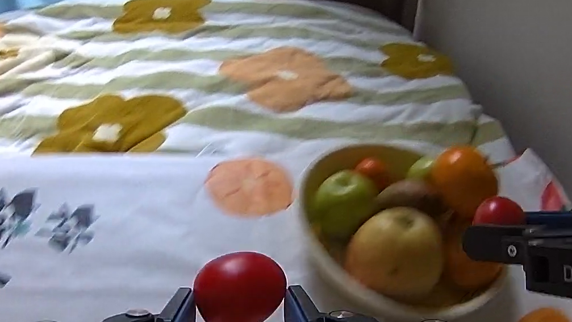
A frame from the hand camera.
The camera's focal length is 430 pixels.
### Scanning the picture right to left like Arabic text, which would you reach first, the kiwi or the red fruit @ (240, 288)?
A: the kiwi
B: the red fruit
A

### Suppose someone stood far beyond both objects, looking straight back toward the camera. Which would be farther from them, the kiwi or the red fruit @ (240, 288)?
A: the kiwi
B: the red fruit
B

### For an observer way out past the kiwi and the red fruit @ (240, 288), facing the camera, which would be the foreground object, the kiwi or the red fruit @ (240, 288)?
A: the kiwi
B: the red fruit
A

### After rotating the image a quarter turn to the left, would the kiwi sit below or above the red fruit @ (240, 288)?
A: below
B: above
B

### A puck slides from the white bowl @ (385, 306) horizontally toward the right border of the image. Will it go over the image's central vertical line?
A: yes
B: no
B

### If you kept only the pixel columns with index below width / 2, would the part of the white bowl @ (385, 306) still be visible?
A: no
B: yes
A

